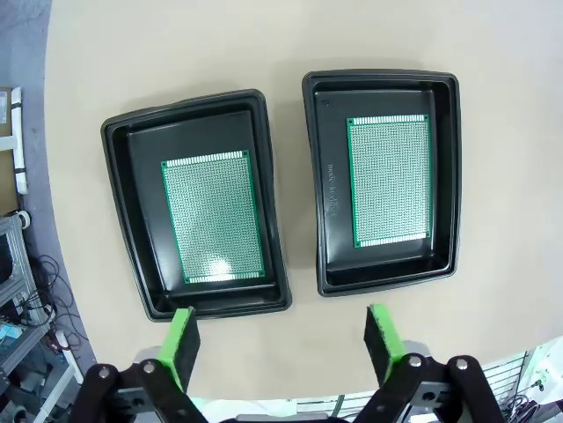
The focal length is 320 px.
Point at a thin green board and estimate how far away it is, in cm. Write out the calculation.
Pixel: (209, 189)
Edges: (172, 224), (256, 213)
Size in pixels = sqrt((256 - 172)^2 + (224 - 213)^2) = 85 px
True size ≈ 8.0 cm
Distance from the camera = focal length * true size / size in pixels = 320 * 8.0 / 85 = 30.1 cm
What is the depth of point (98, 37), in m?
0.233
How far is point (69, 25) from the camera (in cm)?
22.6
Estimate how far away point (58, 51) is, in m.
0.233
